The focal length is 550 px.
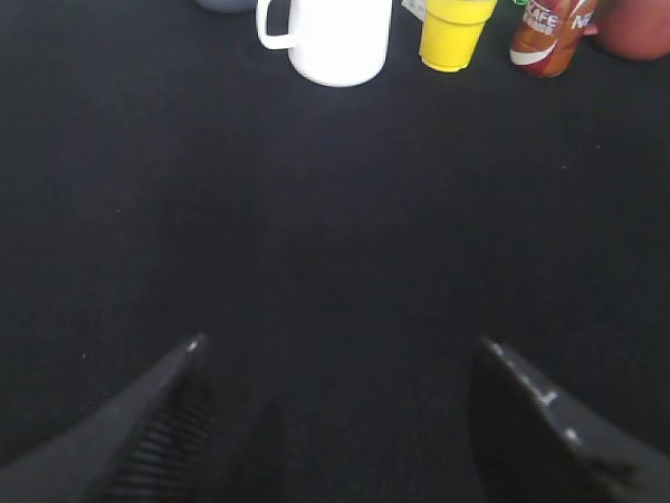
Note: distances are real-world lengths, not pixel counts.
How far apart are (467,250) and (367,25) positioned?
20.6 cm

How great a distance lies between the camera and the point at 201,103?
440 millimetres

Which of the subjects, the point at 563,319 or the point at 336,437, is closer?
the point at 336,437

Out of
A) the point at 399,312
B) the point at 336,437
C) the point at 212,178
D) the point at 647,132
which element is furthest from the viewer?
the point at 647,132

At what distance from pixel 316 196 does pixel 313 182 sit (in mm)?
13

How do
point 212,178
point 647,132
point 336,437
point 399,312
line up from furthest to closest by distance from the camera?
point 647,132, point 212,178, point 399,312, point 336,437

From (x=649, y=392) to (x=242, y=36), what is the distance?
1.406ft

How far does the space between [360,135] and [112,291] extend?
218 millimetres

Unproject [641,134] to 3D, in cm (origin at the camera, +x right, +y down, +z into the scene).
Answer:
(25.5, -9.7, 46.1)

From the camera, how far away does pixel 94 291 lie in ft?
1.06

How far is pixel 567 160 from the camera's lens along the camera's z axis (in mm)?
432

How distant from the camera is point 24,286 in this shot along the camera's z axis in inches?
12.68

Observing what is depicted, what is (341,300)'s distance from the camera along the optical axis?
33.3cm

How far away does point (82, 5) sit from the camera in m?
0.52

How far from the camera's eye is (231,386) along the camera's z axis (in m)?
0.29

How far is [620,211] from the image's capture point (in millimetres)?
400

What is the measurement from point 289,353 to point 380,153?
7.17 inches

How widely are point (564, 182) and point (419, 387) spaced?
21.0 centimetres

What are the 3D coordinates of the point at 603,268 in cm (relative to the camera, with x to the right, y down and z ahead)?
(17.6, 1.1, 36.6)

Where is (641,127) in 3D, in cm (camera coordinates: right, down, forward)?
(25.8, -10.4, 46.6)

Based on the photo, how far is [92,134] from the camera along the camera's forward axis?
407 mm

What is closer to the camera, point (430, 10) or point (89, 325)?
point (89, 325)
